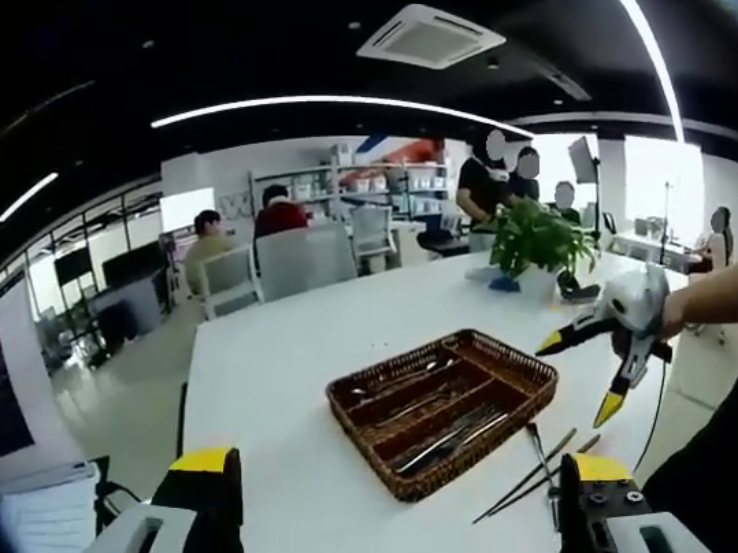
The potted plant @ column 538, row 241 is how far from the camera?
0.77 m.
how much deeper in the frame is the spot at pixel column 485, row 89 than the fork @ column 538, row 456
3.13 m.
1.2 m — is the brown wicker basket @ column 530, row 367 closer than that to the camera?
Yes.
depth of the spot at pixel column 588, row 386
0.41 m.
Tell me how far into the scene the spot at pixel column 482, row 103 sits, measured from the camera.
3.93 m.
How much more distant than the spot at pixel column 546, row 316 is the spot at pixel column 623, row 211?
2.52 m.
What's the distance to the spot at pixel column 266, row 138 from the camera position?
4.17 m.
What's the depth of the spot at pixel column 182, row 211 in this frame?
3.71 m.
